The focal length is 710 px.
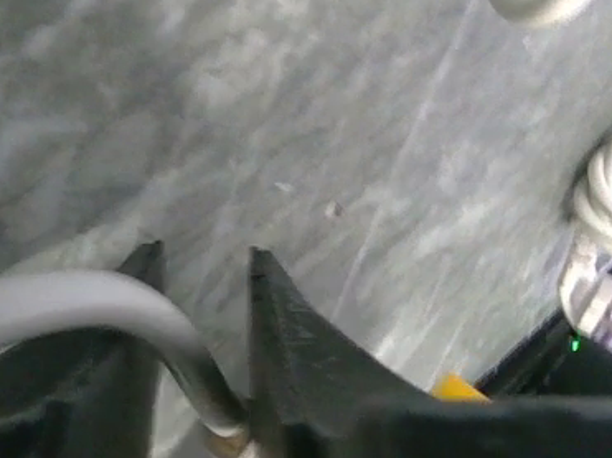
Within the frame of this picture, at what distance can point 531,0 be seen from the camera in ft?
0.451

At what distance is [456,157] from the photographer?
0.264 m

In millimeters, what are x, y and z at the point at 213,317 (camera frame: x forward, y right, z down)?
(204, -27, 25)

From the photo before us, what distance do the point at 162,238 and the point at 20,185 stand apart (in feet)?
0.147

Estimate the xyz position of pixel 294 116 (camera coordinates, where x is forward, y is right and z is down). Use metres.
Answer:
(0.182, -0.003, -0.029)

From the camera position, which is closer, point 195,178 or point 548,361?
point 195,178

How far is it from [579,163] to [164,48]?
0.286 m

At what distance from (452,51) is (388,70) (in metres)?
0.031

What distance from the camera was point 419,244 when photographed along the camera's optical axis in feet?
0.926

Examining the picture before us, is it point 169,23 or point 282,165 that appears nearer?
point 169,23

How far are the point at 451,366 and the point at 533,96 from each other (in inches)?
6.74

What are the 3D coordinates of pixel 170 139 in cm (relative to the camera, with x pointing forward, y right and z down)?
(15.4, -3.0, -2.0)

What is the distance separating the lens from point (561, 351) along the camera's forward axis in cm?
51.0

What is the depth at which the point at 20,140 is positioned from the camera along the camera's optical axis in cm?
12.6

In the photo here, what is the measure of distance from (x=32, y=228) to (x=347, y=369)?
8.1 cm

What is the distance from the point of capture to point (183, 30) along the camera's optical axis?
0.458 ft

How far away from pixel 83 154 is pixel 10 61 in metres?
0.027

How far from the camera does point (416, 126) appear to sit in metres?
0.230

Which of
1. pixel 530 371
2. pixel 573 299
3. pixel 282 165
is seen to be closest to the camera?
pixel 282 165

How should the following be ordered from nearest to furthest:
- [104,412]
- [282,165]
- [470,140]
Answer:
1. [104,412]
2. [282,165]
3. [470,140]

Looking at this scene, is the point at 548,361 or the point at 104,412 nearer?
the point at 104,412

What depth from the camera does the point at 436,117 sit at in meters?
0.237

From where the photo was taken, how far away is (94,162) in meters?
0.142
